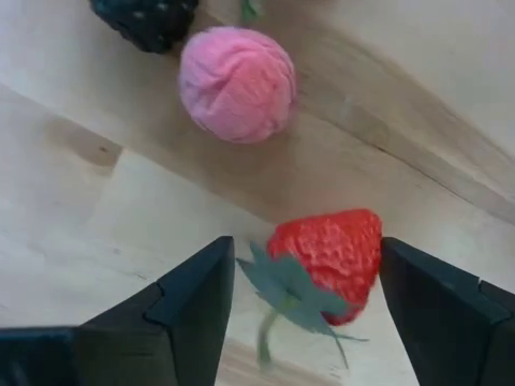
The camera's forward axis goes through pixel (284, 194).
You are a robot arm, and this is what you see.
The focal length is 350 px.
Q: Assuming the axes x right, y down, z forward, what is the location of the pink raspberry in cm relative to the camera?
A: -1.0, -2.3, 7.3
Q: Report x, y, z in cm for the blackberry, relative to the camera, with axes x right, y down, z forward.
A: -3.0, -3.9, 7.6
